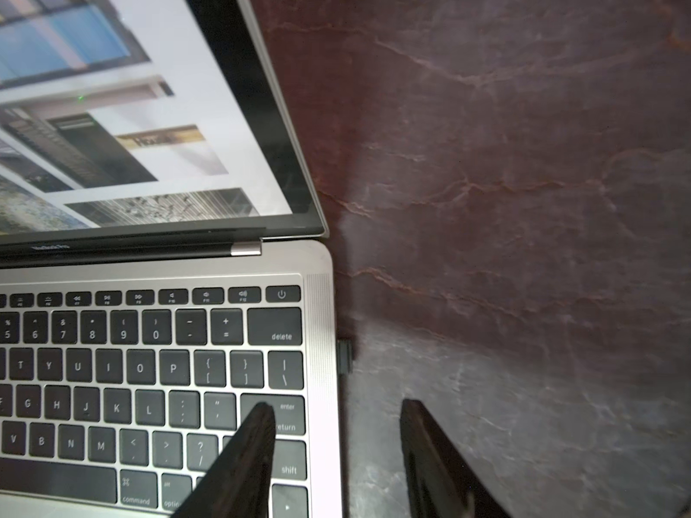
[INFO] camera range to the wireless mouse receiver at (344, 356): 130mm
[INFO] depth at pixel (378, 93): 135mm
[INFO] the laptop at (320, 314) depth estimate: 129mm
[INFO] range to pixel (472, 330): 129mm
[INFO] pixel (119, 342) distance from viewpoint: 144mm
